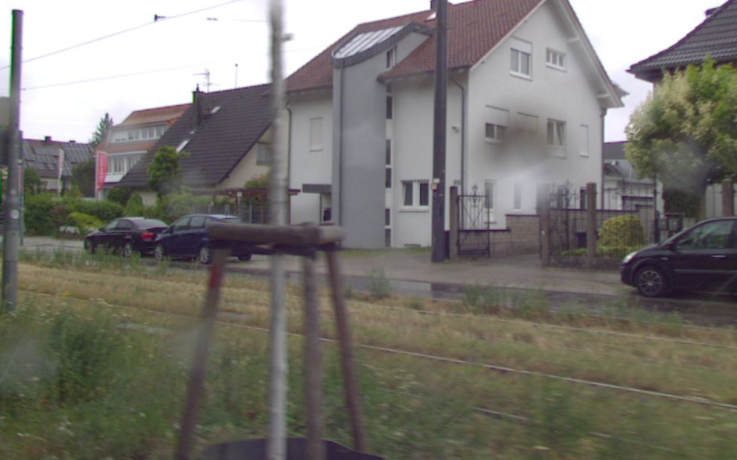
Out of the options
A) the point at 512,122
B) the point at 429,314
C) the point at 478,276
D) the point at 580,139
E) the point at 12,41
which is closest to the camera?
the point at 12,41

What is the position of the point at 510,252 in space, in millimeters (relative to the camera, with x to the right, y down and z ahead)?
(4820, 719, 26352)

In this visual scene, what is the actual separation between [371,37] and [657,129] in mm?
15950

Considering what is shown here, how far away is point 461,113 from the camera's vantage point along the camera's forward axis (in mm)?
29761

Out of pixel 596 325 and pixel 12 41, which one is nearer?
pixel 12 41

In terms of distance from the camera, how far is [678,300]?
590 inches

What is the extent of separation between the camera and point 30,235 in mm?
45031

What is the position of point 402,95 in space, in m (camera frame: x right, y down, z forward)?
(1.43, -5.40, 31.80)

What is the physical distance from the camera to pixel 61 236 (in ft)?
136

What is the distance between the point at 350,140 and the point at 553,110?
31.2ft

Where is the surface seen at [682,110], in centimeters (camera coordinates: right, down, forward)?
(846, -313, 2050)

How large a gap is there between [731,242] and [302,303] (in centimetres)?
794

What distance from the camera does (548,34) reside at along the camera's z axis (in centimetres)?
3416

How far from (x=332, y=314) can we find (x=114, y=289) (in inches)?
186

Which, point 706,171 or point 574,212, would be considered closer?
point 706,171

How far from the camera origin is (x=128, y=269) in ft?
63.7

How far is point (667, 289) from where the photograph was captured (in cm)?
1502

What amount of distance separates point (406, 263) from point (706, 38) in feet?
43.6

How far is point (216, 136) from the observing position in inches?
1756

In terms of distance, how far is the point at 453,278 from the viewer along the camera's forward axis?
1966 centimetres

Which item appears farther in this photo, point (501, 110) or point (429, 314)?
point (501, 110)

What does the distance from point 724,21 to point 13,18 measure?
24555mm

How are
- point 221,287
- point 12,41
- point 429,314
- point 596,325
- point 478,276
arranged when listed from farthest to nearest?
1. point 478,276
2. point 221,287
3. point 429,314
4. point 596,325
5. point 12,41
